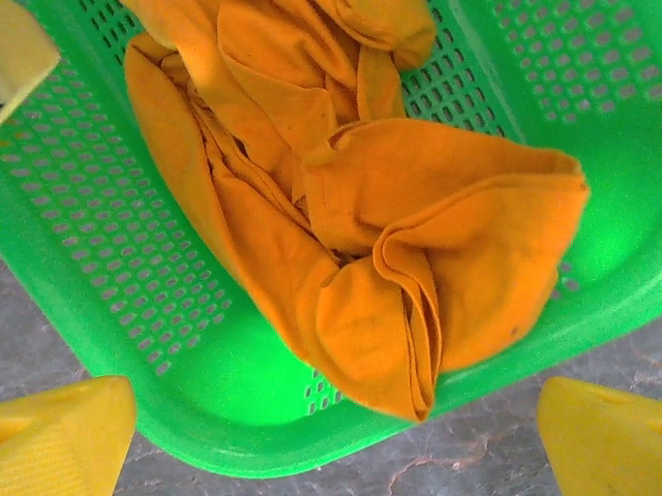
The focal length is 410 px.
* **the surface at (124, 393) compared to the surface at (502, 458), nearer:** The surface at (124, 393).
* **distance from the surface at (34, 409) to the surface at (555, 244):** 14.4cm.
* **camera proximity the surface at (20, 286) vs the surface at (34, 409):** The surface at (34, 409).
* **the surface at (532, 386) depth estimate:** 25.5cm.
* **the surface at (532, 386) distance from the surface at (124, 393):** 24.6cm.
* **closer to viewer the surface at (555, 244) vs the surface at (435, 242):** The surface at (555, 244).
